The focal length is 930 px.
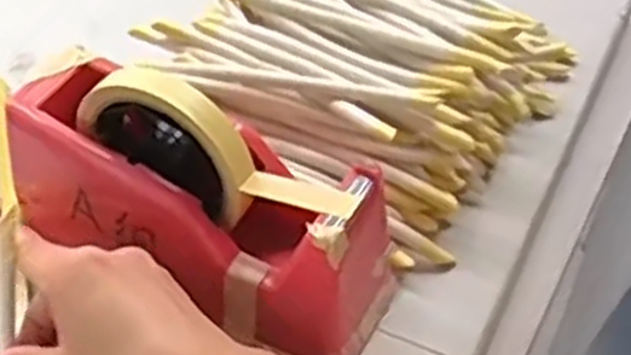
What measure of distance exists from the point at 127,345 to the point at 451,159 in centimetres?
22.1

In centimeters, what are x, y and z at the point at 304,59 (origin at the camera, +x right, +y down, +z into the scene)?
(-0.7, -6.8, 54.7)

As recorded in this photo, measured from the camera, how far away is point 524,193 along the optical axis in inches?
21.76

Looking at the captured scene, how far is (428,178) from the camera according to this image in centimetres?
52.1

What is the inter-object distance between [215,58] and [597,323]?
2.495ft

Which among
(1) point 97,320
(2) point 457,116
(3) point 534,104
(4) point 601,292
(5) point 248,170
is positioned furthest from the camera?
(4) point 601,292

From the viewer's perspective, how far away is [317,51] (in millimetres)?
552

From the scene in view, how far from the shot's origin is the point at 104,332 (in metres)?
0.375

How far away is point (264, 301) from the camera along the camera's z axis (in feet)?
1.461

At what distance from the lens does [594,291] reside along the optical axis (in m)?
1.157

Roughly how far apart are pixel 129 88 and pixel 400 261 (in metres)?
0.174

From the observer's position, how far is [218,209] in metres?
0.454

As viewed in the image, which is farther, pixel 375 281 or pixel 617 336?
pixel 617 336

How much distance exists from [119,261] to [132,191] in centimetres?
4.8

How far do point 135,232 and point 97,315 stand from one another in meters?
0.086

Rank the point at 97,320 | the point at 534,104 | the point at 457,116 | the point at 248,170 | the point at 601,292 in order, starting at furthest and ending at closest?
the point at 601,292 > the point at 534,104 > the point at 457,116 > the point at 248,170 > the point at 97,320

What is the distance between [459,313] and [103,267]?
0.197 m

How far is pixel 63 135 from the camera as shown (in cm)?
45.1

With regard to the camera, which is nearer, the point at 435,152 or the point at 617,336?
the point at 435,152

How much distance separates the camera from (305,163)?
532mm

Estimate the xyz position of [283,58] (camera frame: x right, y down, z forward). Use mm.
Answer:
(-19, -69, 549)

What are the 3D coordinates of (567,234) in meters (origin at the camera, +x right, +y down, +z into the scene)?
(0.156, 0.036, 0.590)

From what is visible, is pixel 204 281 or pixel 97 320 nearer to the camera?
pixel 97 320
